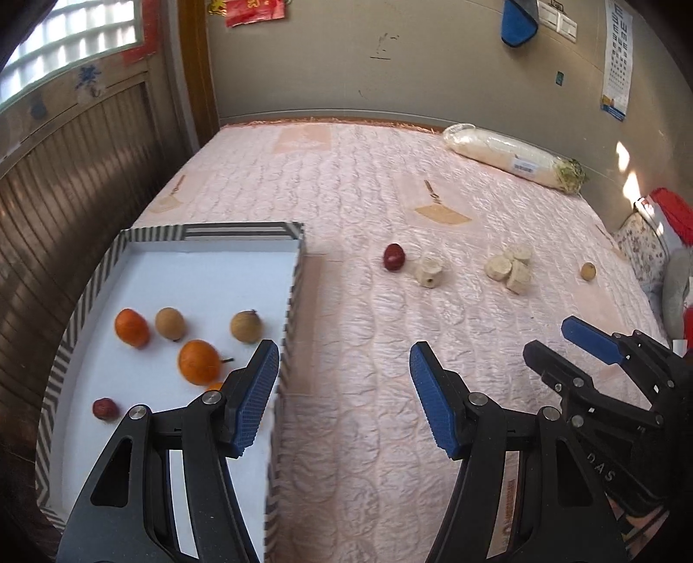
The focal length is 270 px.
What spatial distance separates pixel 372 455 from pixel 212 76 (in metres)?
0.867

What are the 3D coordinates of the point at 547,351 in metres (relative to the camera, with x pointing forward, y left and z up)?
(0.119, -0.120, -0.040)

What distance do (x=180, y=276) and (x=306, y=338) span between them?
0.144 metres

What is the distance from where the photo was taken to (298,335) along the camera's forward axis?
19.9cm

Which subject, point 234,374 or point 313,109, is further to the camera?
point 313,109

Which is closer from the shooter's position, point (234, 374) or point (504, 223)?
point (234, 374)

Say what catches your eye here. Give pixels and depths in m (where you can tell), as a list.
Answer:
- chevron-striped tray (82,298)
- bed (368,182): 0.343 m

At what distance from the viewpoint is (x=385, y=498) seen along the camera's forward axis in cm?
12.7

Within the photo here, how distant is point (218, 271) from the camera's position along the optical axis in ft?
0.772

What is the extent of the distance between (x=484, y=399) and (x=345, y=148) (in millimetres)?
434

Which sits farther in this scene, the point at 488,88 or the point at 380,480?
the point at 488,88

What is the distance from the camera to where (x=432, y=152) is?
43.0 centimetres

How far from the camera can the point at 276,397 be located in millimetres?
138

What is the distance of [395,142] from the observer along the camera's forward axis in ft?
1.457

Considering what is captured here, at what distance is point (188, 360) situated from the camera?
14.9cm

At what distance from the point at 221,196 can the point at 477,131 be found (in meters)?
0.439

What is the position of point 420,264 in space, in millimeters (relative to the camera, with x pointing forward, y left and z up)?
(227, -68, 16)

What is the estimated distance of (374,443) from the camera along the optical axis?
15.2 centimetres
